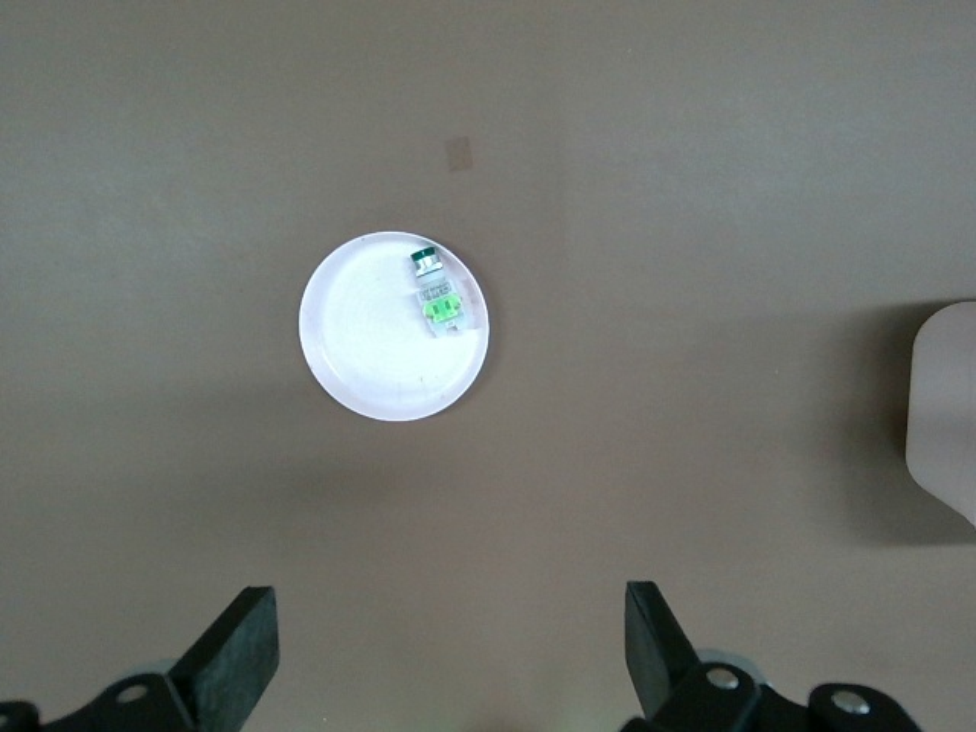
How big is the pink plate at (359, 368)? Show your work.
Real size: about 18.6 cm
Opposite edges: (393, 232), (393, 421)
Apparent size = 421 - 232 = 189 px
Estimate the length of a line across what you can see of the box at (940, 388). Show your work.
Real size: about 18.1 cm
Opposite edges: (940, 310), (940, 499)
Apparent size = 499 - 310 = 189 px
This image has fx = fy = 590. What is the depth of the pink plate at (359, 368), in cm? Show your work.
Distance from the camera = focal length * real size / apparent size = 590 * 18.6 / 189 = 58.1 cm
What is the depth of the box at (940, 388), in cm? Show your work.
Distance from the camera = focal length * real size / apparent size = 590 * 18.1 / 189 = 56.5 cm
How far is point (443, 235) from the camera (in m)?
0.57
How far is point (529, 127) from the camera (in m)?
0.56
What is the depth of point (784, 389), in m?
0.60
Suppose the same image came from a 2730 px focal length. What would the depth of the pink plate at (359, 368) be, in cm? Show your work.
Distance from the camera = focal length * real size / apparent size = 2730 * 18.6 / 189 = 268.7 cm
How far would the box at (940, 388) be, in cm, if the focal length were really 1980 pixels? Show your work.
Distance from the camera = focal length * real size / apparent size = 1980 * 18.1 / 189 = 189.6 cm
